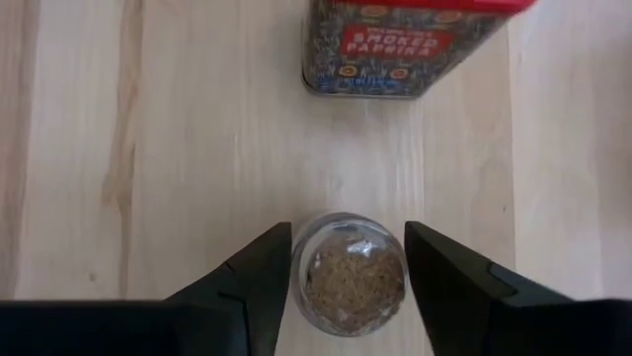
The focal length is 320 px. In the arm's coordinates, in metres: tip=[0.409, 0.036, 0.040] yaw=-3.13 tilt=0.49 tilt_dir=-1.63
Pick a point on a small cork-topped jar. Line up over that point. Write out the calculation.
Small cork-topped jar: at (350, 272)
Where the gripper would land: (348, 233)
Offset right in the picture ≈ -0.001 m
Offset up in the picture ≈ -0.011 m
Picture right, in the arm's axes = (cos(yaw), sin(yaw)) = (cos(-3.13), sin(-3.13)) = (-1.000, -0.012)
Picture up, in the arm's axes = (-sin(yaw), cos(yaw)) = (0.012, -1.000)
Move = offset right * picture right + offset up * picture up = -0.001 * (-1.000, -0.012) + (-0.011) * (0.012, -1.000) = (0.001, 0.011) m
Goal = tip + move = (0.409, 0.036) + (0.001, 0.011) = (0.410, 0.047) m
Length of the move = sqrt(0.001^2 + 0.011^2) = 0.011 m
Lined up before moving (within 0.02 m)? 0.011 < 0.02, so yes
